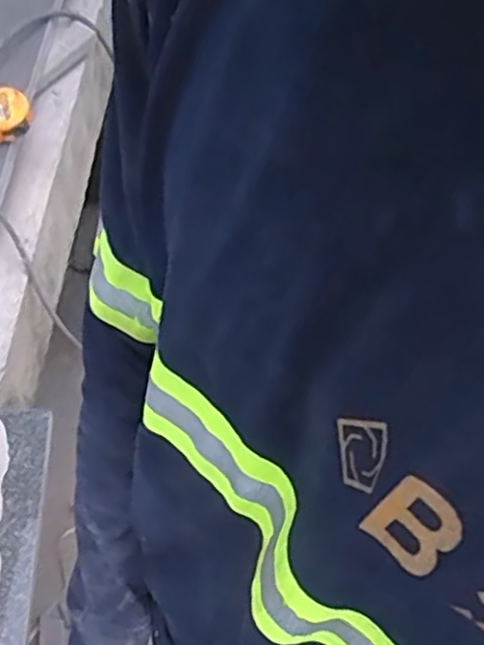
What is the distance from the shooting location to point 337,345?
0.696 feet

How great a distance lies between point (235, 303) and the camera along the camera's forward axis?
0.253 metres

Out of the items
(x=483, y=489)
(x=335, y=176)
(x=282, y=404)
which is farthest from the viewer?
(x=282, y=404)

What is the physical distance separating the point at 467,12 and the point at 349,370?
91 mm

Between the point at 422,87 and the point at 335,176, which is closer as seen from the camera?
the point at 422,87

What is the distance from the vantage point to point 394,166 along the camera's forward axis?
0.187m

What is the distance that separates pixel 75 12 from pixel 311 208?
952 millimetres

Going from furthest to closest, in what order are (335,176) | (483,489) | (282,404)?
(282,404)
(335,176)
(483,489)

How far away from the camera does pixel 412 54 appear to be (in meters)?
0.179

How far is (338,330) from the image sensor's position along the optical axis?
211mm

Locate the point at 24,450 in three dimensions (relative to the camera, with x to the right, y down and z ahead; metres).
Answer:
(-0.205, 0.121, 0.627)

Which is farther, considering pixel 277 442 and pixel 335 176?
pixel 277 442

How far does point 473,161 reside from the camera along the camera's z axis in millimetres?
168

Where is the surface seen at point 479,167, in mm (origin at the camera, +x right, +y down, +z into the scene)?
(52, -32, 167)

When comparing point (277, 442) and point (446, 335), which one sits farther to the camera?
point (277, 442)

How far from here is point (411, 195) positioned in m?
0.184

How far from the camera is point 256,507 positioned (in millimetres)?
303

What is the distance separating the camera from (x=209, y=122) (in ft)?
0.829

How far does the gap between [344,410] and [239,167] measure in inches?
3.42

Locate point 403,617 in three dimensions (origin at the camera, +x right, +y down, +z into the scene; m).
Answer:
(0.054, 0.098, 0.219)

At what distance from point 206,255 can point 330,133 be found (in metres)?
0.071

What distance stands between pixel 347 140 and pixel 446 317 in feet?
0.186

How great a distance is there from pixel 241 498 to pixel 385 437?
5.01 inches
